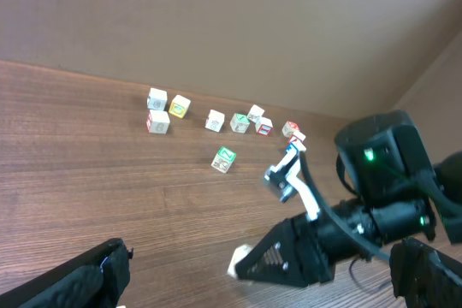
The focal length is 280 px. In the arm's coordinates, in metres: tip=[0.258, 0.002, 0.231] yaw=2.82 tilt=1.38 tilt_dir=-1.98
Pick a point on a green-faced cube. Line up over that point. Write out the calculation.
Green-faced cube: pixel (224, 158)
Going straight down, the gripper lands: below the picture
Gap right in the picture: about 0.033 m
Gap up in the picture: about 0.323 m
Picture right, in the arm's axes = (cos(yaw), sin(yaw)) = (cos(2.82), sin(2.82)) = (-0.949, 0.316)
Picture up, in the arm's axes = (-sin(yaw), cos(yaw)) = (-0.316, -0.949)
Move = gap right * picture right + gap up * picture up = 0.033 * (-0.949, 0.316) + 0.323 * (-0.316, -0.949) = (-0.133, -0.296) m
New position = tip + move = (0.258, 0.002) + (-0.133, -0.296) = (0.125, -0.294) m
Distance to move = sqrt((-0.133)^2 + (-0.296)^2) = 0.325 m
Already lined up (within 0.02 m)? 0.325 >= 0.02, so no
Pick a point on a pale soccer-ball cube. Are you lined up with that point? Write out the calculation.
Pale soccer-ball cube: pixel (157, 122)
Going straight down, the gripper lands: below the picture
Gap right in the picture: about -0.093 m
Gap up in the picture: about 0.353 m
Picture right, in the arm's axes = (cos(yaw), sin(yaw)) = (cos(2.82), sin(2.82)) = (-0.949, 0.316)
Picture up, in the arm's axes = (-sin(yaw), cos(yaw)) = (-0.316, -0.949)
Move = gap right * picture right + gap up * picture up = -0.093 * (-0.949, 0.316) + 0.353 * (-0.316, -0.949) = (-0.023, -0.364) m
New position = tip + move = (0.258, 0.002) + (-0.023, -0.364) = (0.235, -0.362) m
Distance to move = sqrt((-0.023)^2 + (-0.364)^2) = 0.365 m
Lined up (within 0.02 m)? 0.365 >= 0.02, so no
